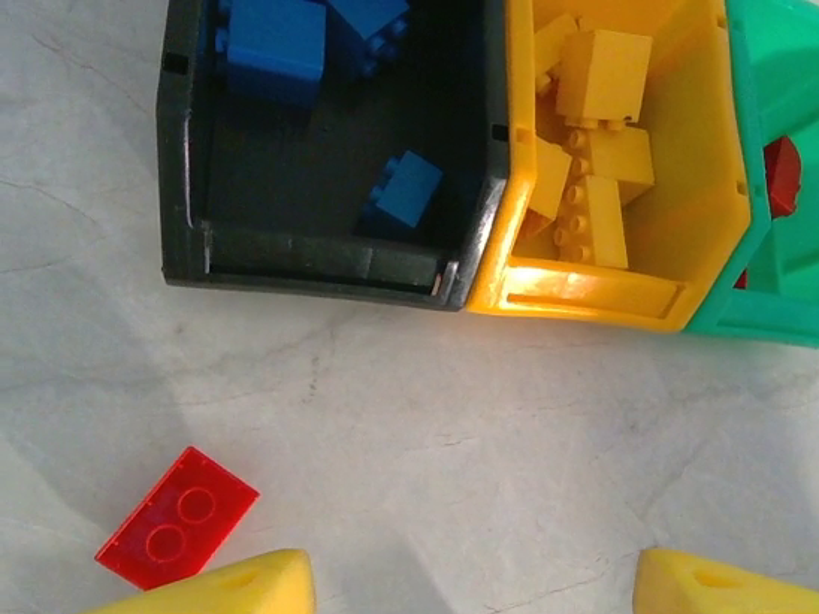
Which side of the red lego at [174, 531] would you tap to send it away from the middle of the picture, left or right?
right
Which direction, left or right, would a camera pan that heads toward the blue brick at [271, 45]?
left
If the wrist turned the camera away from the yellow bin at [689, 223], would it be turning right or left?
left
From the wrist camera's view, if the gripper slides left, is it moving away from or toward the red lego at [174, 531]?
toward
